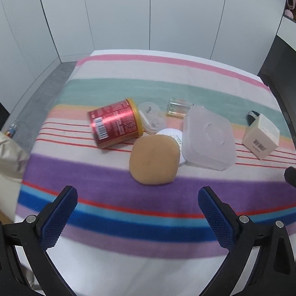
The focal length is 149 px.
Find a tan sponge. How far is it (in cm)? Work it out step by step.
Pixel: (154, 163)
Edge pixels: (129, 158), (179, 161)
Apparent size = sqrt((179 - 129)^2 + (161 - 158)^2) = 50 px
Real size: about 6.2 cm
Distance = focal length * real size / apparent size = 149 * 6.2 / 50 = 18.5 cm
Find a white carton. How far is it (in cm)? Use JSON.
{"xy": [261, 137], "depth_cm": 17.3}
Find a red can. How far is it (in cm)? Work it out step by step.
Pixel: (115, 123)
Edge pixels: (91, 132), (139, 116)
Apparent size = sqrt((139 - 91)^2 + (132 - 116)^2) = 51 px
Real size: about 6.2 cm
Distance = focal length * real size / apparent size = 149 * 6.2 / 51 = 18.1 cm
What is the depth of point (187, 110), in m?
0.23
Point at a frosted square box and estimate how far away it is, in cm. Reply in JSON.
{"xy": [209, 137], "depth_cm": 18.5}
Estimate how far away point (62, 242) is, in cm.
15.1
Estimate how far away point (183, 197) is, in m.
0.18
